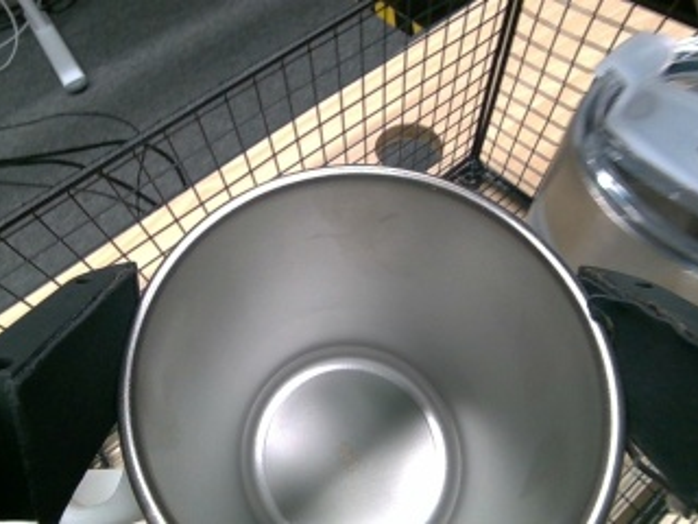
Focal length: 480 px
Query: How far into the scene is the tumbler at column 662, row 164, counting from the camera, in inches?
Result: about 4.9 inches
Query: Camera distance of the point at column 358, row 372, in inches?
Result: about 4.6 inches
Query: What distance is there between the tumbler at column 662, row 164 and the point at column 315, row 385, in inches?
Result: about 4.1 inches
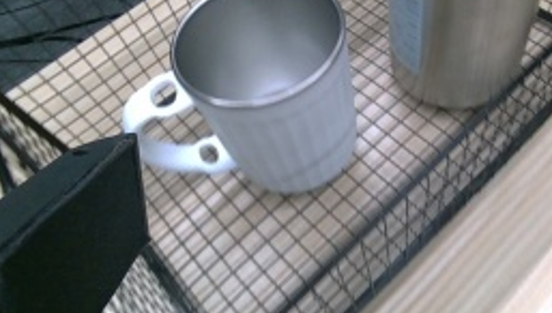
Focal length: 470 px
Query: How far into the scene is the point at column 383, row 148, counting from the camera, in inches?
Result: about 11.8 inches
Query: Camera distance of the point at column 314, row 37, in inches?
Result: about 10.5 inches
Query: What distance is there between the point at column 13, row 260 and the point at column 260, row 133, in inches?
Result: about 6.8 inches
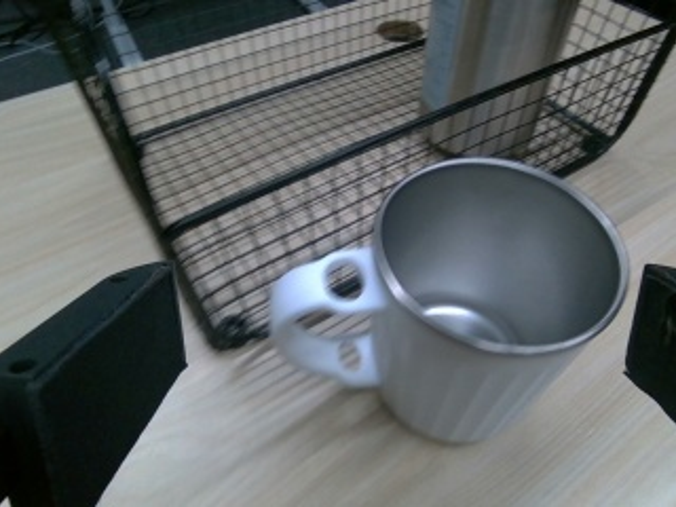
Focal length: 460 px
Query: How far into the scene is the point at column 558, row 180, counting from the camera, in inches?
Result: about 6.8 inches
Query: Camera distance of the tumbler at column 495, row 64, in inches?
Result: about 10.4 inches
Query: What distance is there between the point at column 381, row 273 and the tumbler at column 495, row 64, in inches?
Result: about 7.2 inches
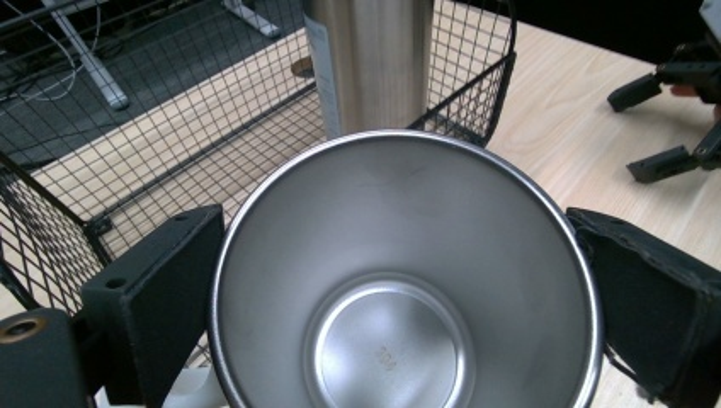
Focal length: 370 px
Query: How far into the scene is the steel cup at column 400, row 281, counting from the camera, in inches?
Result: about 4.7 inches
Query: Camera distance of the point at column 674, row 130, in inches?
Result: about 14.0 inches
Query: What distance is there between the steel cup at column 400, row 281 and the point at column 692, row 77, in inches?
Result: about 14.3 inches
